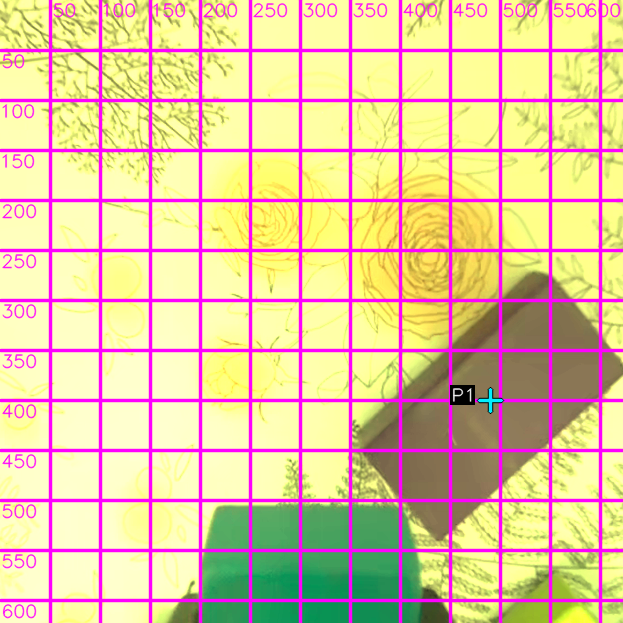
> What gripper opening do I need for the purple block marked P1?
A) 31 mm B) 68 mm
A) 31 mm
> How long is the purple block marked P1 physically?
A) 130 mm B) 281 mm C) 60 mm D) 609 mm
C) 60 mm
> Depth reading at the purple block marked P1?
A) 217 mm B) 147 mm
B) 147 mm
